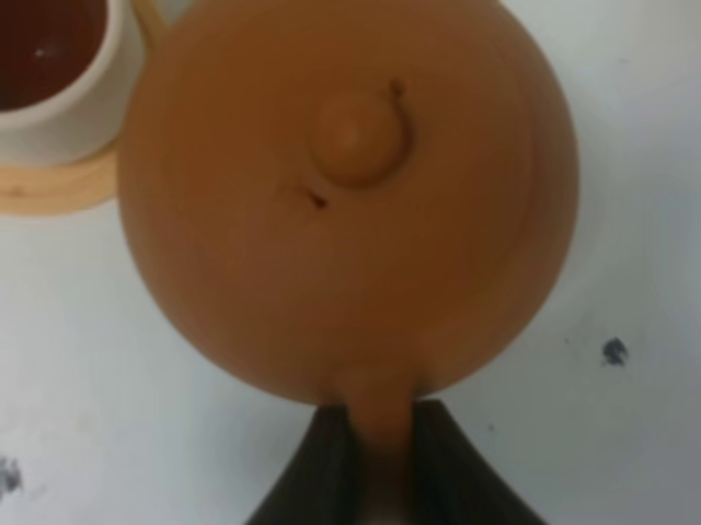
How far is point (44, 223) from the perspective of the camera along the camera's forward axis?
174 mm

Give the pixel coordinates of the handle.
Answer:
(378, 421)

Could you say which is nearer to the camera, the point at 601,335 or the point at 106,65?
the point at 106,65

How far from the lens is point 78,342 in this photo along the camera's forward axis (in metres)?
0.176

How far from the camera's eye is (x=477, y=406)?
0.186m

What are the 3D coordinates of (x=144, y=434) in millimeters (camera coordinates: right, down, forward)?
(-54, 45, 175)

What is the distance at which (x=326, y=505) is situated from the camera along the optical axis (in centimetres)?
8.4

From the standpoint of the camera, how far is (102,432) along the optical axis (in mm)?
173

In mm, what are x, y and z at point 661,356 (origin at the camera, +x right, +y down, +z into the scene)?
(89, 27, 194)

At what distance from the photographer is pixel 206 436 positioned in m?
0.178

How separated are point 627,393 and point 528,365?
1.17 inches

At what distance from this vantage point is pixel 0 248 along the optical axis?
0.174 meters

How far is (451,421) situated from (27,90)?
13.8cm

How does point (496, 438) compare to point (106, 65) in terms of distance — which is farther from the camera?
point (496, 438)

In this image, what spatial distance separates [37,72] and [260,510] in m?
0.139

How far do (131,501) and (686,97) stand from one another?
0.677 ft

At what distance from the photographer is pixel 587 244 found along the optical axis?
0.200 m
